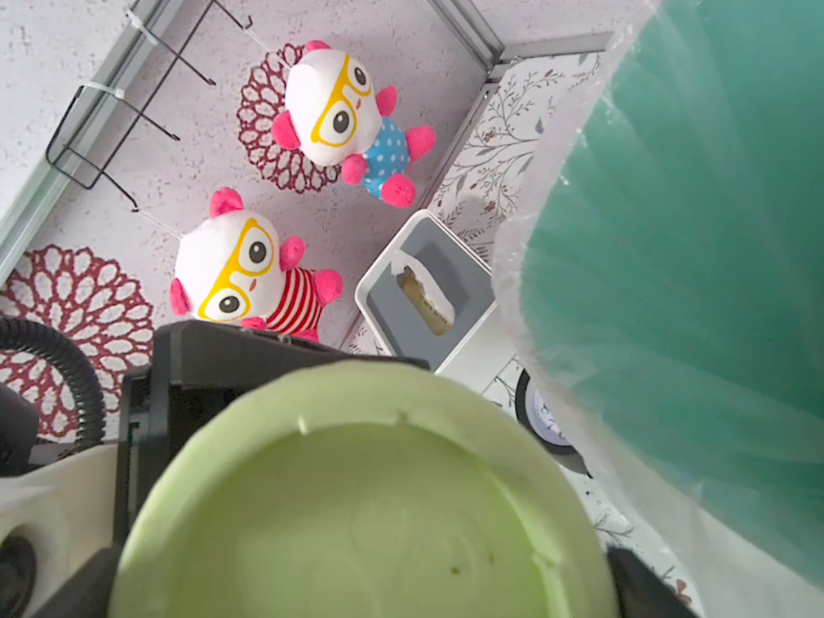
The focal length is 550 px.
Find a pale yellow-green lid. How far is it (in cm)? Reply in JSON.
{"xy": [363, 572], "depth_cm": 8.4}
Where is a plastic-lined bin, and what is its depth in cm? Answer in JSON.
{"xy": [816, 174], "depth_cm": 22.5}
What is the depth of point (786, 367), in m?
0.252
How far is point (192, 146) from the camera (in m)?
0.625
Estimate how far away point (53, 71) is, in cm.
55.0
